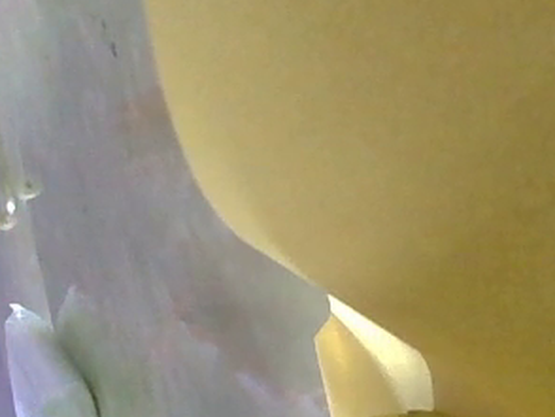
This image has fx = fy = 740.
Input: Quick one: depth of the spot at (465, 253) (m)?
Output: roughly 0.075 m
Input: How far does the camera sit from the spot at (489, 225) (m)?
Output: roughly 0.070 m
Input: The spot at (131, 136) is how far from the camera (m)?
Output: roughly 0.179 m
Input: the spot at (346, 408) or the spot at (333, 80) nearer to camera
Output: the spot at (333, 80)
Input: If I drew a straight line from the spot at (301, 233) to the spot at (131, 136), how long would it be (m)?
Output: roughly 0.090 m
Input: Could you estimate how far the spot at (301, 233) is from the camera (m)?
Output: roughly 0.100 m
